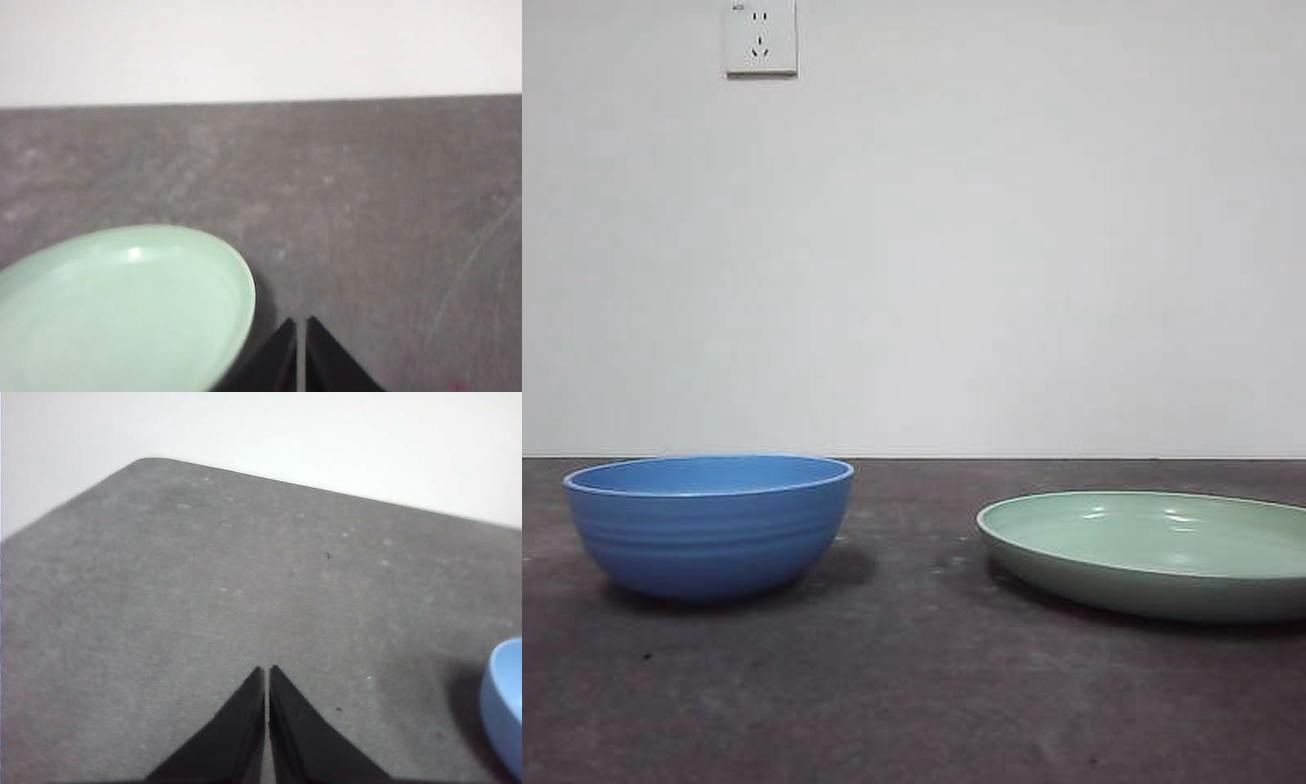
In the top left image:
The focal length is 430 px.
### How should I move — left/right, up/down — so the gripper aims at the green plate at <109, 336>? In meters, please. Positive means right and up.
-0.129, -0.102

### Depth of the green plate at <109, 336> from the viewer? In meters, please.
0.294

